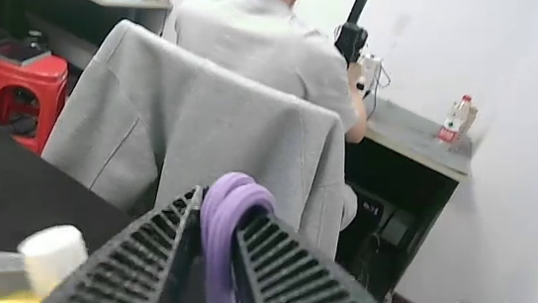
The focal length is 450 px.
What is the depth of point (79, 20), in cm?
253.6
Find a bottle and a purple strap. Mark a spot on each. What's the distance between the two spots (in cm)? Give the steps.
Bottle: at (457, 119), depth ≈ 186.8 cm
Purple strap: at (243, 195), depth ≈ 11.8 cm
Gap in the image plane ≈ 89.7 cm
Depth gap = 186.8 - 11.8 = 175.0 cm
Straight-line distance = sqrt(gap in the image plane^2 + depth gap^2) = sqrt(89.7^2 + 175.0^2) = 196.6 cm
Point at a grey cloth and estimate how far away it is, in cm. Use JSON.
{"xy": [155, 121], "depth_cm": 88.2}
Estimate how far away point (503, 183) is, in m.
1.767
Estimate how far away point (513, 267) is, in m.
1.650
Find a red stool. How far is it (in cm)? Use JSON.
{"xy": [44, 77], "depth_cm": 175.9}
